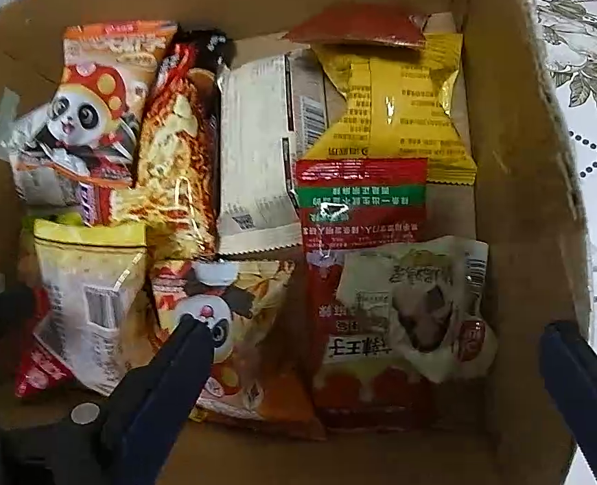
Q: Which of the point at (19, 195) and the point at (164, 421) is the camera farther from?
A: the point at (19, 195)
Q: How far is the point at (506, 88) from where the picture was taken?
A: 134 mm
Q: Which of the two, the point at (381, 69) or the point at (323, 60), is further from the camera?
A: the point at (323, 60)
Q: How far is the point at (381, 69) from the point at (164, 421)?
A: 163 mm
Q: What's the spatial distance between the point at (19, 195) and the point at (415, 156)?
A: 268 mm
Q: How far from the camera would you say the point at (415, 156) is?
A: 184 mm
Q: Can you tell how far the point at (88, 114) is from the camera?
A: 208 mm
